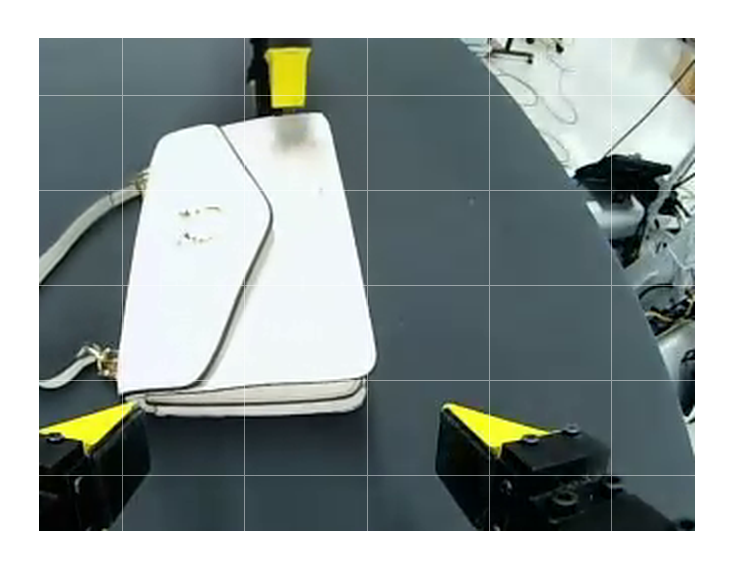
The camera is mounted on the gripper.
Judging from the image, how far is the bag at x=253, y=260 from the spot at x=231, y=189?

~0.059 metres.

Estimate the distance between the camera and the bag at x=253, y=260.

~0.234 metres.

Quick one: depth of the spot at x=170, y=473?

~0.213 metres.

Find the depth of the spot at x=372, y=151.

~0.380 metres.

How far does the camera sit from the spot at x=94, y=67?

~0.423 metres.

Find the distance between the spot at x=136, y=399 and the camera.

~0.197 metres.

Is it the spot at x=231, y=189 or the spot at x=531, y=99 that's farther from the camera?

The spot at x=531, y=99.

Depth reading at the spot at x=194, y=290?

~0.221 metres.

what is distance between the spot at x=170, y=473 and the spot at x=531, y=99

~2.235 metres.

